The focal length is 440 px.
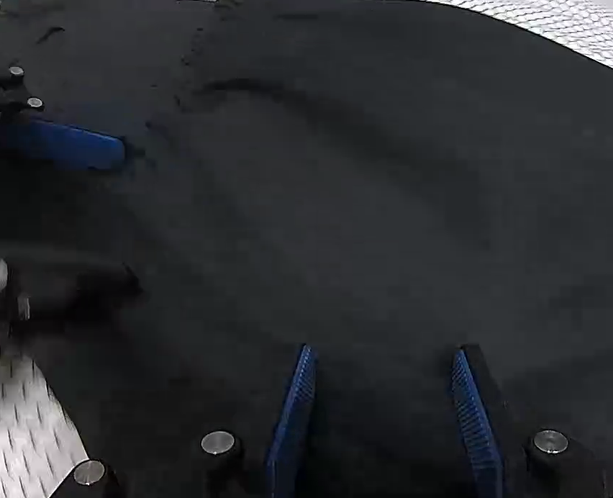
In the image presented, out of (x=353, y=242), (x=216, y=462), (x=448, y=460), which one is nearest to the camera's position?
(x=216, y=462)

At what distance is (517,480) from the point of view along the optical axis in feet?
0.22

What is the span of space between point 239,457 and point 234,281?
8.0 cm

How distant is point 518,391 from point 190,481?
10.1 cm

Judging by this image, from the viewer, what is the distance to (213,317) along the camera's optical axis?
149 millimetres

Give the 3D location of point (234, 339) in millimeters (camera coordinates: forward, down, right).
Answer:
(143, 30, -24)

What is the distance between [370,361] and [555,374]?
62mm

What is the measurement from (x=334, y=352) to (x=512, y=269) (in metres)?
0.07

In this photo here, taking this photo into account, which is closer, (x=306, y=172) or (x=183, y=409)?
(x=183, y=409)

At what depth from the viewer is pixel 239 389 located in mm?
132

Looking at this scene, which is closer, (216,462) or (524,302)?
(216,462)

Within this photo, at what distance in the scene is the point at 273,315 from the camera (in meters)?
0.15

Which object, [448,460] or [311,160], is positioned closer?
[448,460]

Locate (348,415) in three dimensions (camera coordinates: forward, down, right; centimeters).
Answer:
(12.7, 5.1, 1.2)

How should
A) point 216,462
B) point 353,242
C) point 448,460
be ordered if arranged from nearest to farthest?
point 216,462, point 448,460, point 353,242

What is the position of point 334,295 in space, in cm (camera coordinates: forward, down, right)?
(14.9, 1.6, 1.0)

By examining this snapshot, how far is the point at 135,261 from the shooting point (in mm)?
163

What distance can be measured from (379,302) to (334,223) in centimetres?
3.6

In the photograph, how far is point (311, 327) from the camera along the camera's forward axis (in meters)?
0.14

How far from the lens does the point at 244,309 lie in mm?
149

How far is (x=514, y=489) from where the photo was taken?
0.07 meters

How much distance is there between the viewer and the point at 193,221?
17.0 cm

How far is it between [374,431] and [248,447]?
0.164 ft
